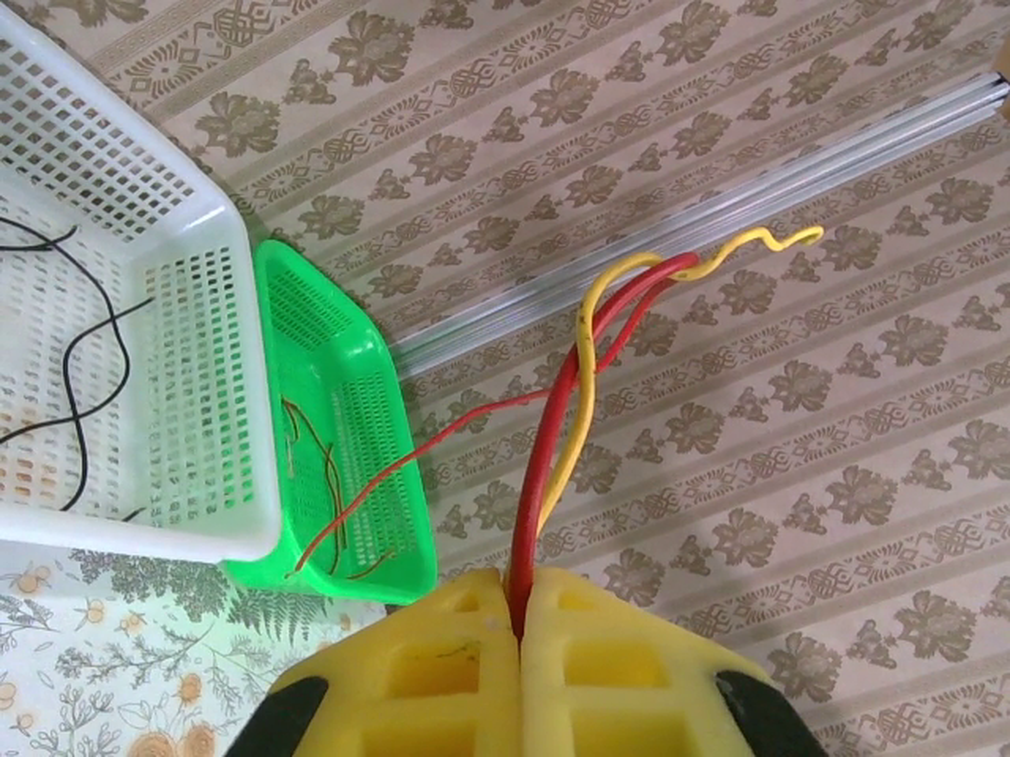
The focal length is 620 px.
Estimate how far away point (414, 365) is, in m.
0.915
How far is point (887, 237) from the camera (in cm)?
76.1
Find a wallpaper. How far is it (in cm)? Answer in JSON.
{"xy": [821, 475], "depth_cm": 69.6}
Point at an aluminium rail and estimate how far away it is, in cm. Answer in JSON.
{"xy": [852, 163], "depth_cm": 79.0}
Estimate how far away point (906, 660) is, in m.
0.613
